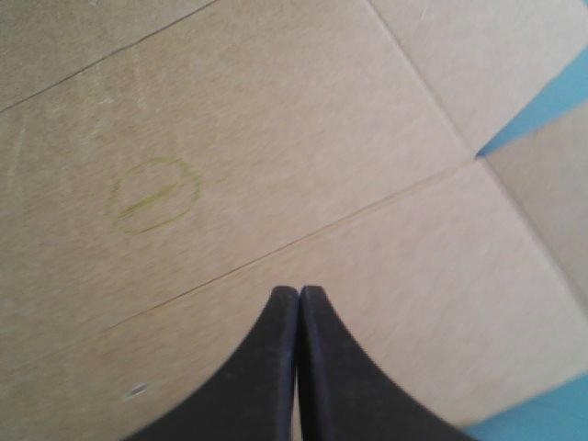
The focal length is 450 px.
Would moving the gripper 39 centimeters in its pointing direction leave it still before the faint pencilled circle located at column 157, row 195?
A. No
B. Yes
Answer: A
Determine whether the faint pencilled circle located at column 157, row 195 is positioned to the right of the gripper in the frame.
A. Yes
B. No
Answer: B
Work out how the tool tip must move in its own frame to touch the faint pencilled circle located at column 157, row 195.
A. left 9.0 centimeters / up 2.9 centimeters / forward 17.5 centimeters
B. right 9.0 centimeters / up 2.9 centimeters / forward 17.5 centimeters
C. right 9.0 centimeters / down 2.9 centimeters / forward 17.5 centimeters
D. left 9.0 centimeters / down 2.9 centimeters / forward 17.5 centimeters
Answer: D
